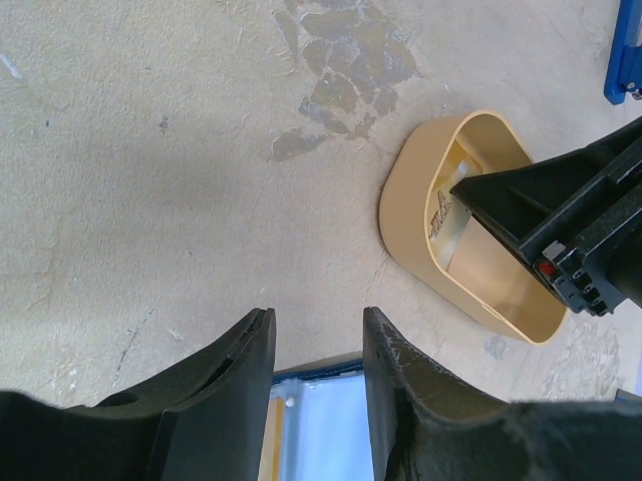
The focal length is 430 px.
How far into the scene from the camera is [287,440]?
8.91 inches

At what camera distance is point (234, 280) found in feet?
0.692

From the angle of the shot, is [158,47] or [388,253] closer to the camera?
[158,47]

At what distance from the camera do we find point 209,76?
194 mm

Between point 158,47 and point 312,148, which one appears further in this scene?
point 312,148

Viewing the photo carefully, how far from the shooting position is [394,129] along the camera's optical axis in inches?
10.20

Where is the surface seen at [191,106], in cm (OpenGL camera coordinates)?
(-5.7, 5.8, -19.1)

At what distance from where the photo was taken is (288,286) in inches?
9.01

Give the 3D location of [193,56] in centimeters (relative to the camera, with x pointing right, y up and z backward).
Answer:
(-5.5, 8.0, -18.9)

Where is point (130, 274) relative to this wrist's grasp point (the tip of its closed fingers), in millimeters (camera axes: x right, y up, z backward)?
(-79, 12, -36)

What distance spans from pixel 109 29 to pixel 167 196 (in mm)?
68

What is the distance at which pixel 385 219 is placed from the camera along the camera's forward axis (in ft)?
0.818

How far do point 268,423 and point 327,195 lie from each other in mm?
123

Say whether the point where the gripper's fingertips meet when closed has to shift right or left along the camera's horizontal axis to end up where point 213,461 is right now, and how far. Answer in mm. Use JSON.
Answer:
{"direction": "left", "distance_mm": 18}

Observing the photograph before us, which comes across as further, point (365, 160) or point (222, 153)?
point (365, 160)

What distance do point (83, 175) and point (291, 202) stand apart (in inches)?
3.70

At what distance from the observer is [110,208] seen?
0.582ft

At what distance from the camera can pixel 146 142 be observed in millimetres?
182

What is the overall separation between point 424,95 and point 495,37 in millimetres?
88

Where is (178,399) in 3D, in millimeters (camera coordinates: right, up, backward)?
(-24, -26, -72)

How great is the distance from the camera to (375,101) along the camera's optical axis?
0.816 feet

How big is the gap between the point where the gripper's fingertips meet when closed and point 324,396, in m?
0.106

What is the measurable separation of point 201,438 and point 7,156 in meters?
0.142

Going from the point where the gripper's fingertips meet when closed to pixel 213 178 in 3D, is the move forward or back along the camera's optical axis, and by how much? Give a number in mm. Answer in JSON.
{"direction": "forward", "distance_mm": 52}

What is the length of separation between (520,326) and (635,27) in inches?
12.74

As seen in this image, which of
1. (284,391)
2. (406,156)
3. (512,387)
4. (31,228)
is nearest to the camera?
(31,228)

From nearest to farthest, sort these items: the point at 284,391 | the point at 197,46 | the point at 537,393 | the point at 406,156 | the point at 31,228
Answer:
the point at 31,228 < the point at 197,46 < the point at 284,391 < the point at 406,156 < the point at 537,393
